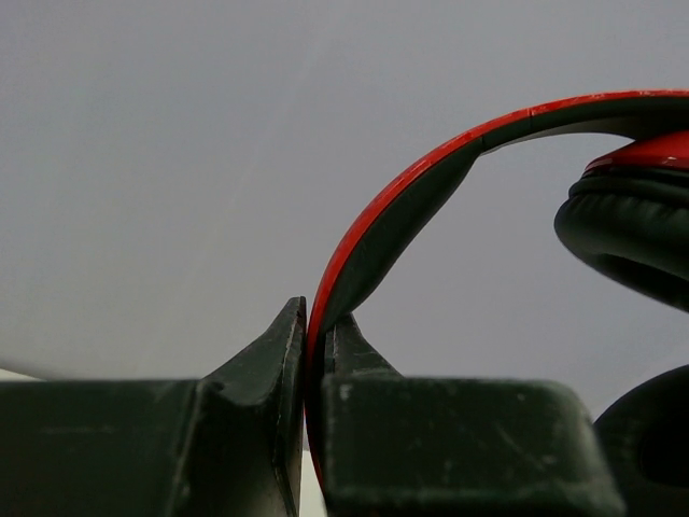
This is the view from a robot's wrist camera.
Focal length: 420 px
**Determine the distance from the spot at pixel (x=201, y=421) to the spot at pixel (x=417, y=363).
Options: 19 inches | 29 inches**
29 inches

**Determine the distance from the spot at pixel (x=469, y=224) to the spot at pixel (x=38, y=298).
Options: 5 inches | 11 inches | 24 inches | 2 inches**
24 inches

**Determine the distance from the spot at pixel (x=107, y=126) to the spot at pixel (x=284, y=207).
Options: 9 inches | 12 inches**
9 inches

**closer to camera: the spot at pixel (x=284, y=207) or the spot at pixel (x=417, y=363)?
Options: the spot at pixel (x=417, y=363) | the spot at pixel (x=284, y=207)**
the spot at pixel (x=284, y=207)

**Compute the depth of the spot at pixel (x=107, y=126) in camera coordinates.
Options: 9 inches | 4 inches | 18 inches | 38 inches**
18 inches

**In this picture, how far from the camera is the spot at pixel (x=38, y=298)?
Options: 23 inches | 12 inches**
23 inches

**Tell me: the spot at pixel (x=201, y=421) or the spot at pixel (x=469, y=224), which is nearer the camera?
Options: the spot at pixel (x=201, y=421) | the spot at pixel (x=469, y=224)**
the spot at pixel (x=201, y=421)

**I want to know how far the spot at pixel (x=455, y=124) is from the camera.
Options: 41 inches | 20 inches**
20 inches

